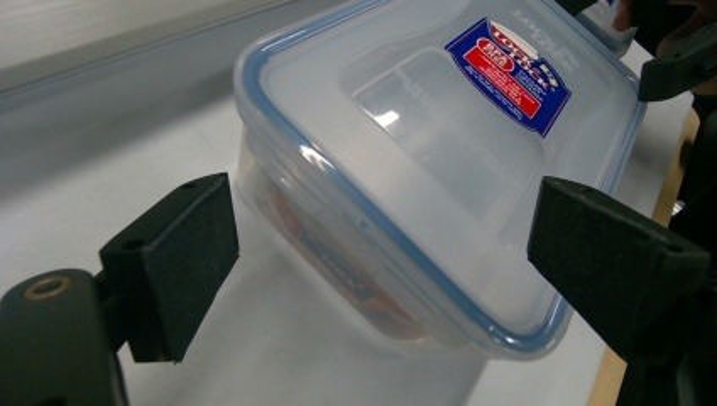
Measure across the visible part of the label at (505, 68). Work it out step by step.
True span ≈ 5.5 cm
Opposite edges: (466, 32), (557, 116)
Apparent span = √((557 - 466)² + (116 - 32)²) = 124 px
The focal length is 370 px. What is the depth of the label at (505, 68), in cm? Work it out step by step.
Distance from the camera = focal length × true span / apparent span = 370 × 5.5 / 124 = 16.4 cm
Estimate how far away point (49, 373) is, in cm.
4.7
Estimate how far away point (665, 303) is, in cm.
6.5
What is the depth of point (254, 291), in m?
0.143
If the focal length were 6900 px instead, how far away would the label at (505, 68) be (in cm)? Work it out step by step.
Distance from the camera = focal length × true span / apparent span = 6900 × 5.5 / 124 = 306.0 cm
